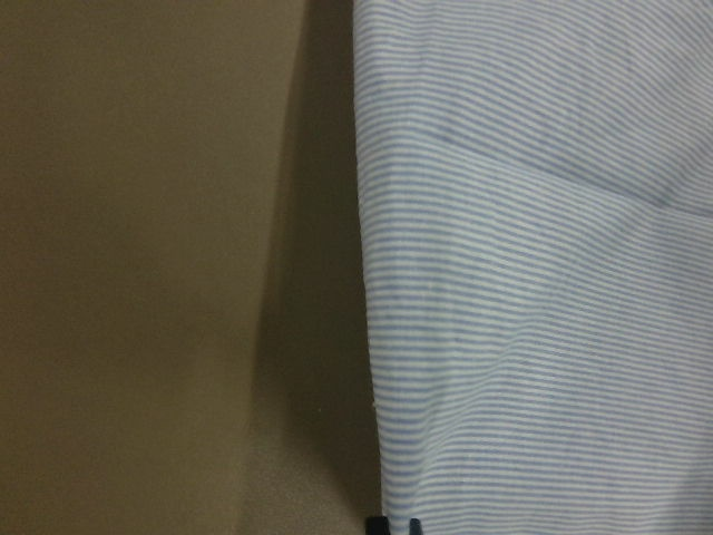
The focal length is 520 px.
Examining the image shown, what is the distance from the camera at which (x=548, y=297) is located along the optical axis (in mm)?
201

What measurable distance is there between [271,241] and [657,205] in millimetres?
165

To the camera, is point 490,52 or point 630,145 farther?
point 630,145

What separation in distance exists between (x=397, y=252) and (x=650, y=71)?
144 millimetres

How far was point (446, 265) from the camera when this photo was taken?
17.6 centimetres

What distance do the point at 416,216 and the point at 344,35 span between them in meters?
0.07

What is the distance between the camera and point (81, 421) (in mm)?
163

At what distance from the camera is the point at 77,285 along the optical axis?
0.16 metres

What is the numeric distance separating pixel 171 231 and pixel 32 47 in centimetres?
6.9

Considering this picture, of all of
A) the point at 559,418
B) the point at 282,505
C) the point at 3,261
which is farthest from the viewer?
the point at 559,418

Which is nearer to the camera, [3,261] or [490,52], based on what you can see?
[3,261]

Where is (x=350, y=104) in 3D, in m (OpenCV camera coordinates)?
(-0.002, -0.059, 0.184)

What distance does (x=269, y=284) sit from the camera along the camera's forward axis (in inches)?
6.96

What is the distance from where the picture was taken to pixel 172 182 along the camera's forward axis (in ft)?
0.56

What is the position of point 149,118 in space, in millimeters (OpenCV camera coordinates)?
(-67, -49, 168)

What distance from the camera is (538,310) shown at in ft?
0.65

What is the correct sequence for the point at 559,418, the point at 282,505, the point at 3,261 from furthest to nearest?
the point at 559,418 > the point at 282,505 > the point at 3,261

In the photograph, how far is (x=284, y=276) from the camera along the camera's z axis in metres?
0.18

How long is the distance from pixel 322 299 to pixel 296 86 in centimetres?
7.4

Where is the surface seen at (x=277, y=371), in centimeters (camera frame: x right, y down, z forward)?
(-2.7, 3.5, 17.8)

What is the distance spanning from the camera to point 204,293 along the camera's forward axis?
0.17m

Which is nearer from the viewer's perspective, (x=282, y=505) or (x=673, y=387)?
(x=282, y=505)

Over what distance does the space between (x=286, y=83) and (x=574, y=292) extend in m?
0.14
